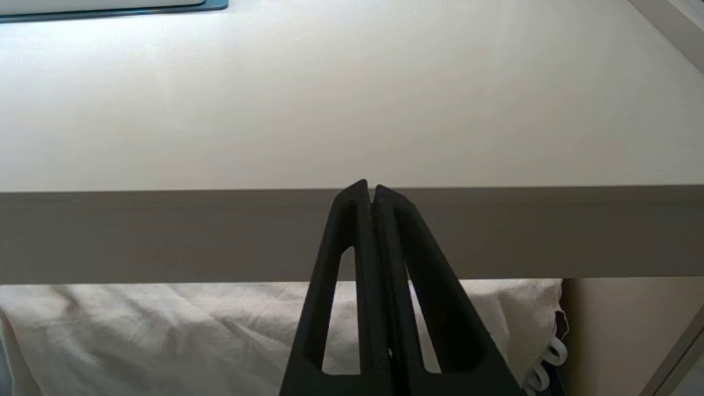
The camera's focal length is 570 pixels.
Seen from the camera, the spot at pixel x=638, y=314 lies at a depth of 59.5 cm.
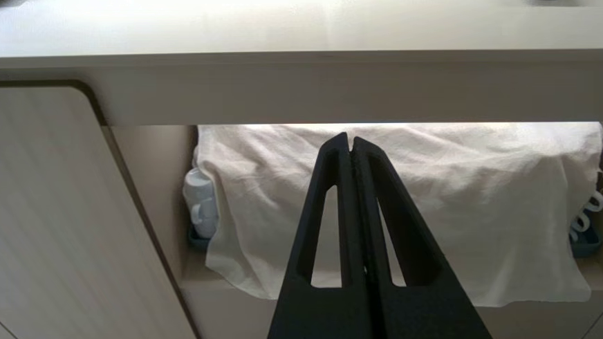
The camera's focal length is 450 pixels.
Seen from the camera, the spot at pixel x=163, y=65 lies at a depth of 51.2 cm.
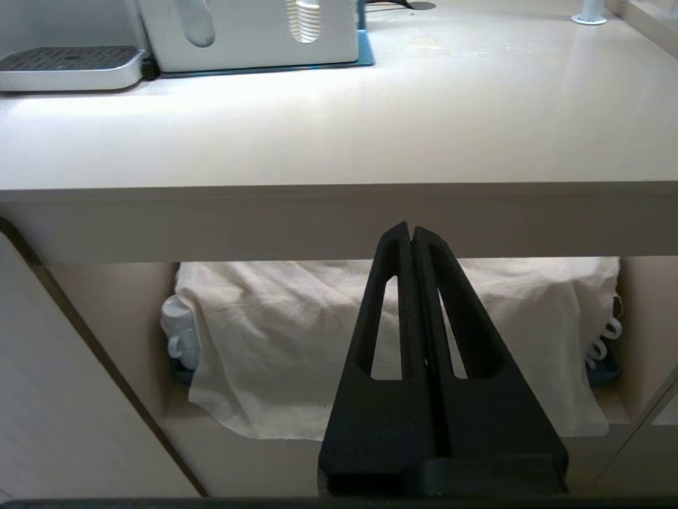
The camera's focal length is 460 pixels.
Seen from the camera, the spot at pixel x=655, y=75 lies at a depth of 57.5 cm.
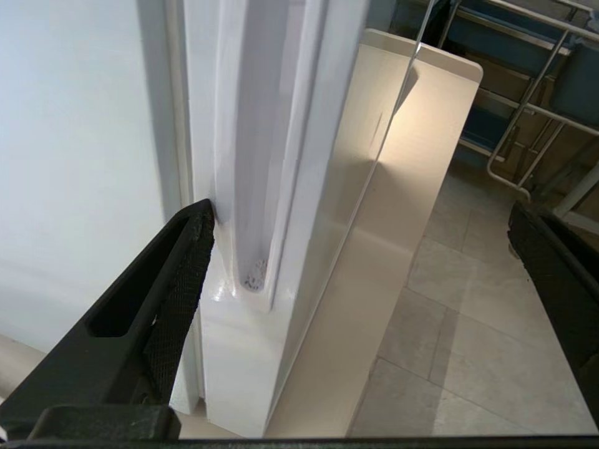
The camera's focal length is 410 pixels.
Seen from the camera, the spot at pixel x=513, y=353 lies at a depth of 145.0 cm.
